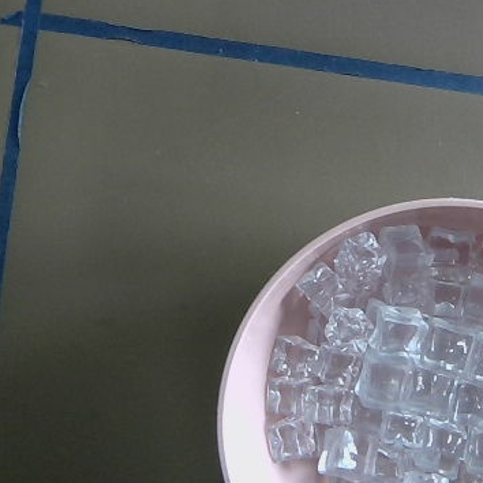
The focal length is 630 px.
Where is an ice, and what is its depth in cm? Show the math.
Pixel: (291, 434)
Endpoints: (268, 442), (313, 436)
Size in pixels = √((313 - 268)² + (442 - 436)²) = 45 px
Actual size ≈ 2.3 cm
Depth = focal length · actual size / size in pixels = 630 · 2.3 / 45 = 32.2 cm
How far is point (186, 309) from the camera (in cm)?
37.7
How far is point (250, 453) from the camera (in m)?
0.304
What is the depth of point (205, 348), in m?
0.377
